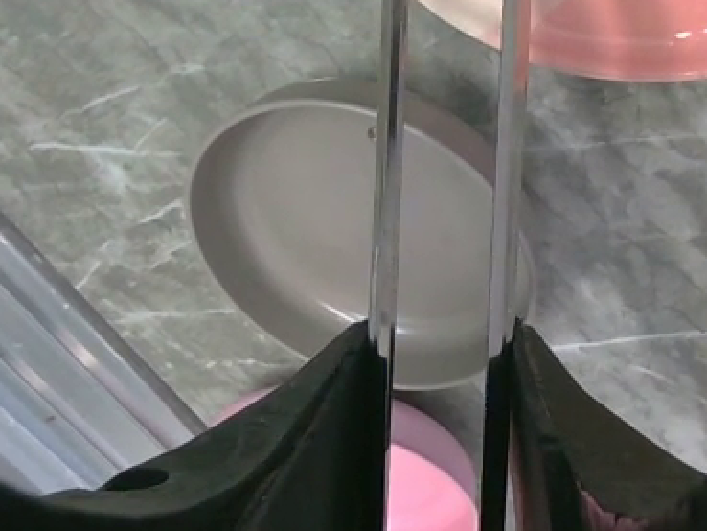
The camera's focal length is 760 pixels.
* **point (370, 443) observed depth:** 13.2 cm.
* **point (37, 144) observed depth:** 27.3 cm.
* **point (554, 79) observed depth:** 21.9 cm.
* **point (592, 69) observed depth:** 20.1 cm.
* **point (179, 455) observed depth:** 8.9 cm.
* **point (292, 54) observed depth:** 23.5 cm.
* **est. distance point (554, 79) to point (592, 69):** 1.9 cm.
